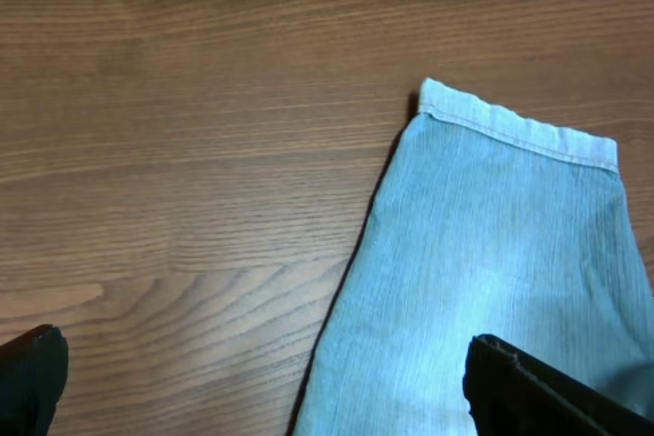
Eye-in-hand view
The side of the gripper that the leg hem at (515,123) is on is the right.
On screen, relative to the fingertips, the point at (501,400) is lower.
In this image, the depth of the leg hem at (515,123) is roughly 39.3 cm.
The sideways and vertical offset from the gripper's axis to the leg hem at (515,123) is 22.4 cm to the right and 4.1 cm down.
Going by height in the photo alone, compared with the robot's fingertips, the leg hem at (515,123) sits higher.
